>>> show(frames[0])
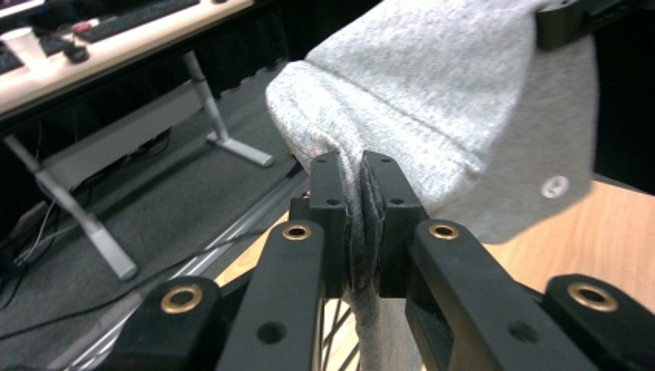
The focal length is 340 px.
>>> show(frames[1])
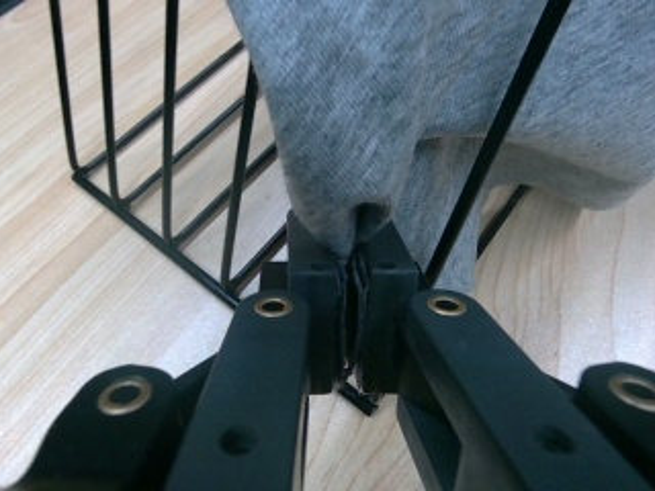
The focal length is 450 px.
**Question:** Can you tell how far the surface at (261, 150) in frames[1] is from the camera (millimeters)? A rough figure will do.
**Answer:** Maybe 202 mm.

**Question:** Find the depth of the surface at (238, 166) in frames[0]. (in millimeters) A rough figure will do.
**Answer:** I'd say 1730 mm.

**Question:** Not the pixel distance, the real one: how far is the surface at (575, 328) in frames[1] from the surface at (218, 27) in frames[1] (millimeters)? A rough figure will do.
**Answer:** Around 235 mm.

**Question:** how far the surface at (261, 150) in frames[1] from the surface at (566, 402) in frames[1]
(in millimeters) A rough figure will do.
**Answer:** Approximately 169 mm.

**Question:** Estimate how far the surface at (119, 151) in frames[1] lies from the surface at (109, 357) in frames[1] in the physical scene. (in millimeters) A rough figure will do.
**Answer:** Around 102 mm, point to point.

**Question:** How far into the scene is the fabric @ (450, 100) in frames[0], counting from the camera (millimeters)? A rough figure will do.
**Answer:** Depth: 169 mm.

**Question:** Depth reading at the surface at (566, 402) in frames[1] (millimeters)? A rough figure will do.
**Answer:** Around 57 mm.

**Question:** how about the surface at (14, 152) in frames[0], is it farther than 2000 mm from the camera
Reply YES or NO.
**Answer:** NO

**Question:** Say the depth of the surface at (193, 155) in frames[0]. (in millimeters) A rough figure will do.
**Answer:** About 1865 mm from the camera.

